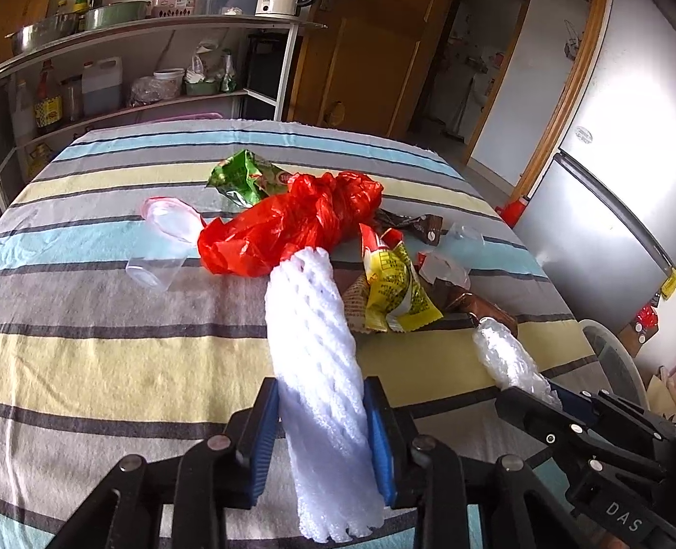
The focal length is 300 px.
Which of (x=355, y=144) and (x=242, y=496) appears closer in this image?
(x=242, y=496)

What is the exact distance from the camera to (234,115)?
3.859 feet

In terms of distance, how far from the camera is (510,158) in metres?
2.097

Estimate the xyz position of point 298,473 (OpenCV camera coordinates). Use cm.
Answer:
(-1.2, 6.4, 8.1)

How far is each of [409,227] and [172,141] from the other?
0.947 ft

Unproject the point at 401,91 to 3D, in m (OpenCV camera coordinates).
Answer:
(0.347, -0.981, 1.365)

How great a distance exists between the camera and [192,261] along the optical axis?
169 millimetres

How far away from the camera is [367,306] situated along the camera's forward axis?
0.477ft

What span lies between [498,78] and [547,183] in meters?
2.003

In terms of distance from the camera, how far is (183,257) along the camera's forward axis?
170 mm

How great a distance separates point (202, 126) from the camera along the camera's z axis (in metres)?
0.343

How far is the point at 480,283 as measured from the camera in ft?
0.750

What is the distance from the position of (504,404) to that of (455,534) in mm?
109

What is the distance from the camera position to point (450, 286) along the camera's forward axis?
0.200m

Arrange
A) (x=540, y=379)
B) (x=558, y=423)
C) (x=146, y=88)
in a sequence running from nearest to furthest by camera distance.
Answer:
(x=558, y=423) < (x=540, y=379) < (x=146, y=88)

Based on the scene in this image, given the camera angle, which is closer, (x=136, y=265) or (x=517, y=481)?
(x=517, y=481)

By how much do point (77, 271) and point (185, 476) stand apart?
164mm

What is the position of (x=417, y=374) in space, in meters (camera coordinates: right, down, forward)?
(0.043, 0.053, 0.151)

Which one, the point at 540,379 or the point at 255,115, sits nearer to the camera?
the point at 540,379

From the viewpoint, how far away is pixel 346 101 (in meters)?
1.234

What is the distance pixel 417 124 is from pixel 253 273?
3207 millimetres

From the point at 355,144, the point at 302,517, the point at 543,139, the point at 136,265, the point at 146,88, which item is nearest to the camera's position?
the point at 302,517

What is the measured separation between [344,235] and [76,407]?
174mm
